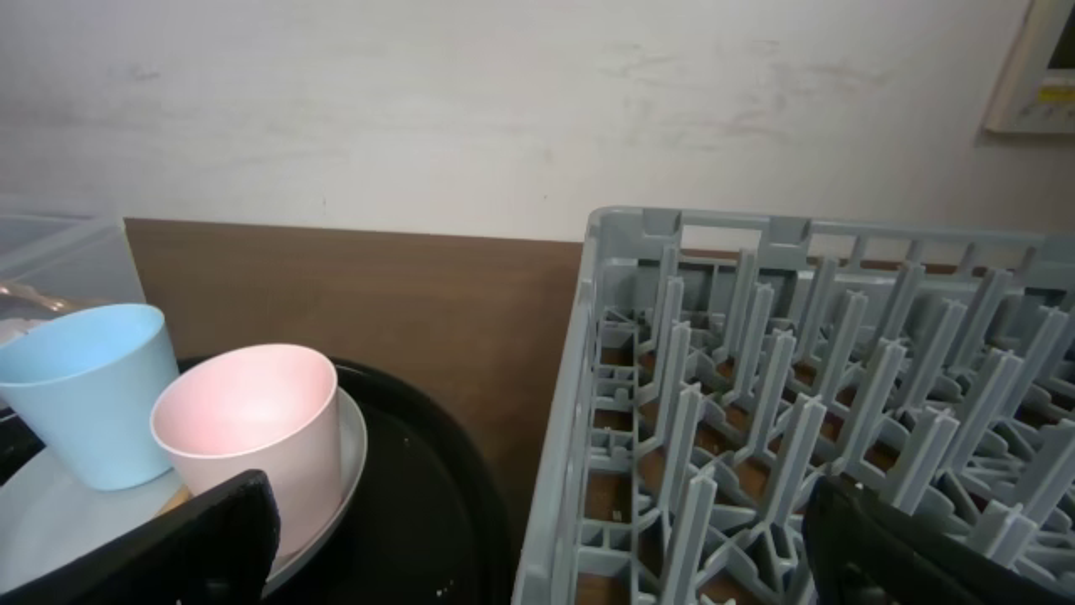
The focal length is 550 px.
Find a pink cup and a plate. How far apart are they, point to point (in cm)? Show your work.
Pink cup: pixel (244, 414), depth ≈ 27.6 cm
Plate: pixel (61, 518), depth ≈ 28.6 cm
Offset across the image ≈ 11.8 cm
Depth offset = 28.6 - 27.6 = 1.0 cm
Total distance = sqrt(offset across the image^2 + depth offset^2) = sqrt(11.8^2 + 1.0^2) = 11.8 cm
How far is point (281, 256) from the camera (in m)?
0.591
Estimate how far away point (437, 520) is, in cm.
28.7
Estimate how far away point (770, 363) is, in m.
0.303
